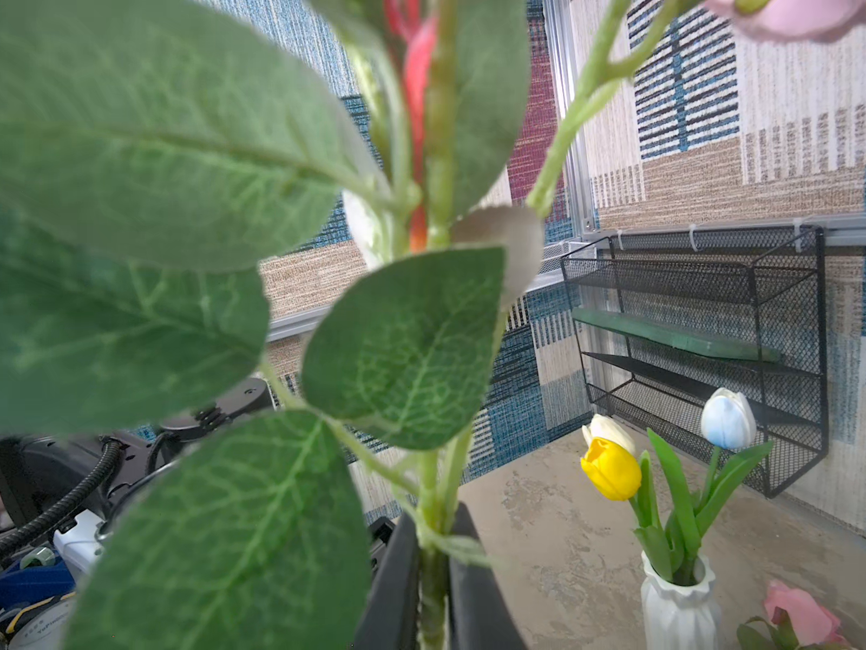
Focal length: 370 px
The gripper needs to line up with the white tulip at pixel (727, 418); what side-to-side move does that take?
22.8 cm to the right
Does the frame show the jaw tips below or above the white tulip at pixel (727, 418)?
below
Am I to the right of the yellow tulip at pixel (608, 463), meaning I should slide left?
no
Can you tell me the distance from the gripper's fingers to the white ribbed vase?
33.9 cm
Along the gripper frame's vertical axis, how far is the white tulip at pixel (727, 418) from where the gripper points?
10.3 cm down
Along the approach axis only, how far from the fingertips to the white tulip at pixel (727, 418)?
16.4 cm
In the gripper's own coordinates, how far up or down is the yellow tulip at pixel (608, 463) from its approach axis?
11.0 cm down
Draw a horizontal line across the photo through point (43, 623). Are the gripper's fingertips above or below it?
above
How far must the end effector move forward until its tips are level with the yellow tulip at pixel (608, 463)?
12.7 cm
